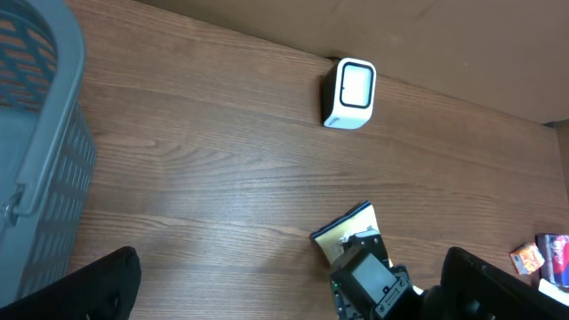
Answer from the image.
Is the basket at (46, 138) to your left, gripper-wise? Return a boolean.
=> True
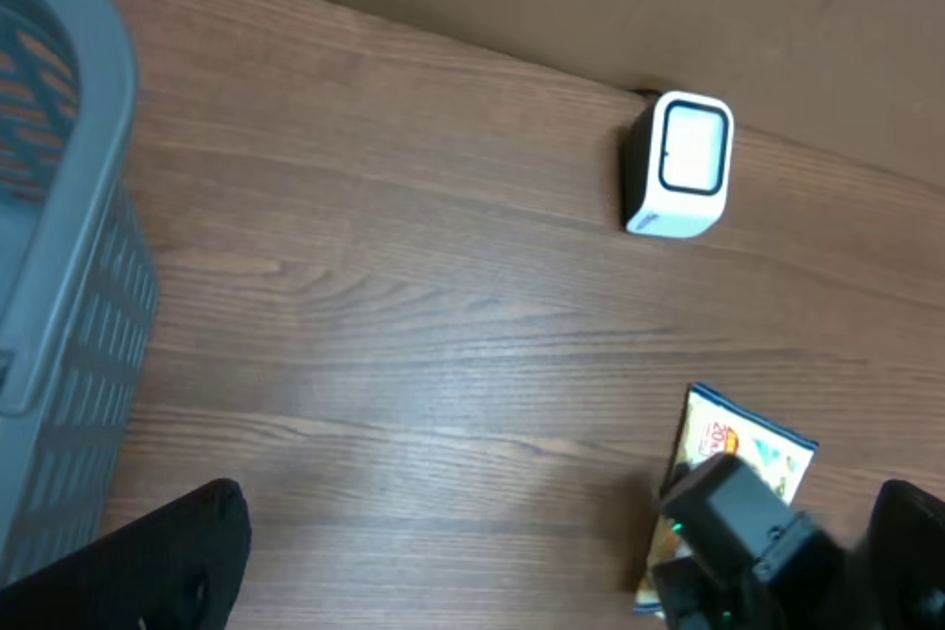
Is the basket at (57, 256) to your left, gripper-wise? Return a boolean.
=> True
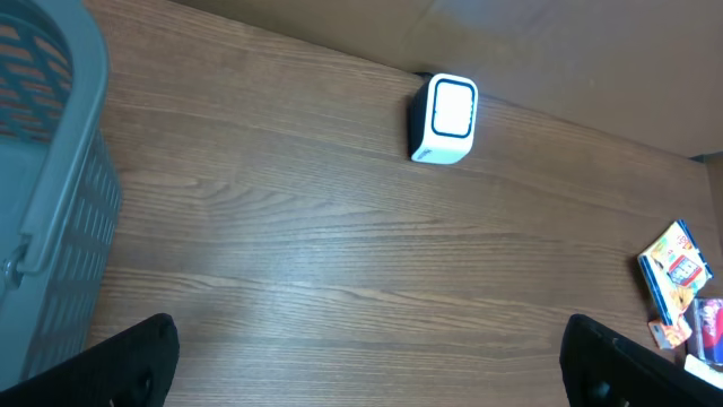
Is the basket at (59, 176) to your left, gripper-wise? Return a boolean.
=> True
